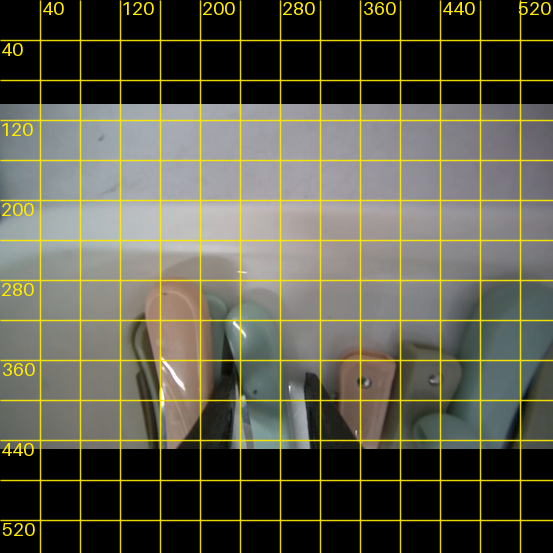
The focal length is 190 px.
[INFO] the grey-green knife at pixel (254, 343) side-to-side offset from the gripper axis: left 7 millimeters
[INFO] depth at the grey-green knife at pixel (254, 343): 85 millimeters
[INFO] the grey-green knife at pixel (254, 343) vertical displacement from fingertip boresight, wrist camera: up 25 millimeters
